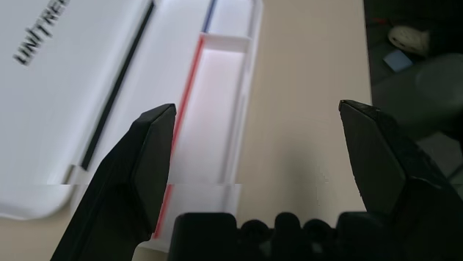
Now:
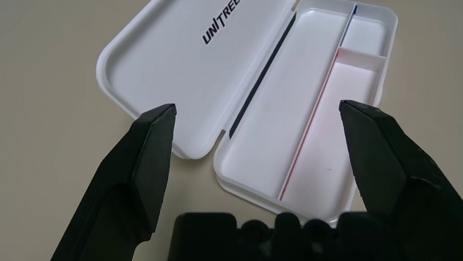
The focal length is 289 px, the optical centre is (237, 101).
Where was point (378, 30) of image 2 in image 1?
[247, 4]
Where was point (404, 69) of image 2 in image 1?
[275, 44]
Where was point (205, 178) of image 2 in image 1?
[63, 228]
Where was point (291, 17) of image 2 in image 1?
[146, 5]
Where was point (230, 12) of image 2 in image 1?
[54, 15]
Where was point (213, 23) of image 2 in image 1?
[29, 35]
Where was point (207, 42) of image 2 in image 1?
[24, 62]
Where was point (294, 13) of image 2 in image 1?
[151, 0]
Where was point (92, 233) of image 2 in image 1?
on the gripper
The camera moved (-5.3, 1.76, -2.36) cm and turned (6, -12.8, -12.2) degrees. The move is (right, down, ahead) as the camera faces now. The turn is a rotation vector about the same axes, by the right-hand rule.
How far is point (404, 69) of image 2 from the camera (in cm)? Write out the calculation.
Same point in image 1: (275, 44)
Lens distortion: small
With the camera's turn undone = (275, 44) rotated by (-6, 12.8, 12.2) degrees = (351, 89)
Shift in x = 351 - 404 = -53 px
Pixels from centre = 351 - 237 = 114 px
Depth = (focal length * move right - pixels from centre * move ahead) / shift = (289 * (-5.3) - 114 * (-2.36)) / (-53) = (-1531.7 - (-269.04)) / (-53) = -1262.66 / (-53) = 23.8 cm
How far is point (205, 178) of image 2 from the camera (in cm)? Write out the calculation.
Same point in image 1: (63, 228)
Lens distortion: small
With the camera's turn undone = (63, 228) rotated by (-6, 12.8, 12.2) degrees = (113, 218)
Shift in x = 113 - 205 = -92 px
Pixels from centre = 113 - 237 = -124 px
Depth = (focal length * move right - pixels from centre * move ahead) / shift = (289 * (-5.3) - (-124) * (-2.36)) / (-92) = (-1531.7 - 292.64) / (-92) = -1824.34 / (-92) = 19.8 cm
